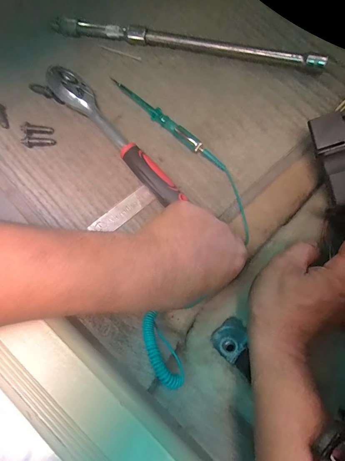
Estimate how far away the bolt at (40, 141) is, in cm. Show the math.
Endpoints: (20, 141), (56, 144)
True span ≈ 4.4 cm
Span in pixels = sqrt((56 - 20)^2 + (144 - 141)^2) = 36 px
Focal length ≈ 300 px
Distance from the camera = focal length * true span / span in pixels = 300 * 4.4 / 36 = 36.7 cm
